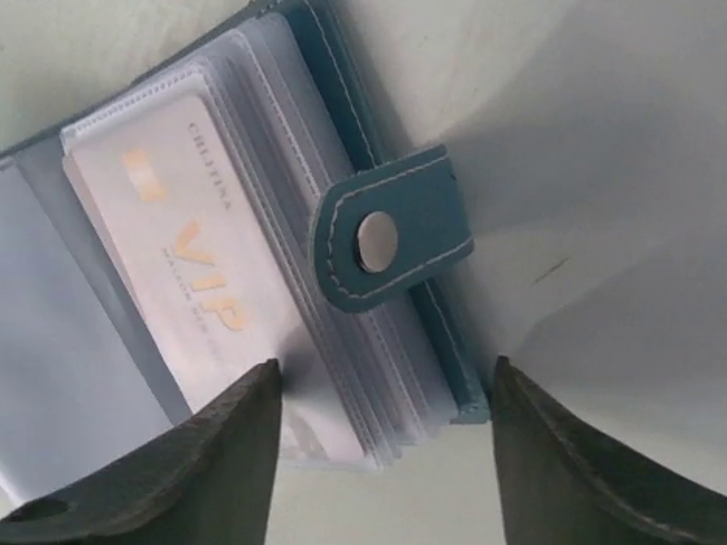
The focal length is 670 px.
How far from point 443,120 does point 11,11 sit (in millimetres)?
120

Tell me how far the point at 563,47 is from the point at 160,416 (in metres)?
0.128

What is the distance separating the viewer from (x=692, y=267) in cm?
12.3

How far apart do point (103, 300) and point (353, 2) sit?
0.300 feet

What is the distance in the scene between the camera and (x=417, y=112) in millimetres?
136

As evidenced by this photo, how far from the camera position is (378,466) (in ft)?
0.438

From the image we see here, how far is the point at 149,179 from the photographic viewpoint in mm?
133

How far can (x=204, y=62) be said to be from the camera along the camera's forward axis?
11.9 cm

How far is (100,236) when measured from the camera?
0.485 ft

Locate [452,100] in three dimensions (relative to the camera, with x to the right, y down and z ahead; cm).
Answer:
(1.8, -3.4, 13.2)

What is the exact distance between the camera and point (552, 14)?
4.62 inches

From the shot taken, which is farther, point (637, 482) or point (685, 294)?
point (685, 294)

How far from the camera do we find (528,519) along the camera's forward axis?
0.102 m

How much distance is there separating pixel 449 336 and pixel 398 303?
1.7 cm

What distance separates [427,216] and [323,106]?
0.031m

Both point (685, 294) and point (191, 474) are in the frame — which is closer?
point (191, 474)

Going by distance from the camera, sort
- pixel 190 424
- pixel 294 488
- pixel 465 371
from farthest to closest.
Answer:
pixel 294 488 > pixel 465 371 > pixel 190 424

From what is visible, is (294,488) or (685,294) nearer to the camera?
(685,294)

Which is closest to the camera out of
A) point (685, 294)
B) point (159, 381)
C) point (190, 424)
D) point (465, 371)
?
point (190, 424)

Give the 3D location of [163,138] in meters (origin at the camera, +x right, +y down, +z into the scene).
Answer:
(-0.037, -0.025, 0.127)

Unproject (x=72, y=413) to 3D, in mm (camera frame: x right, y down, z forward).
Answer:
(-72, 35, 168)

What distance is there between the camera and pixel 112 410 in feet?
0.556

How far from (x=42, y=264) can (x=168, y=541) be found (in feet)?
0.369
